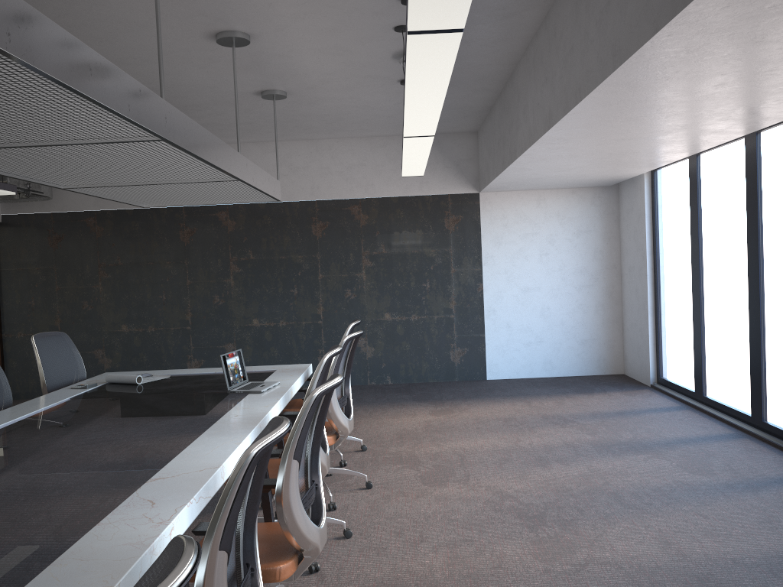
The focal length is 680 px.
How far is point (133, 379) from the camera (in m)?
5.651
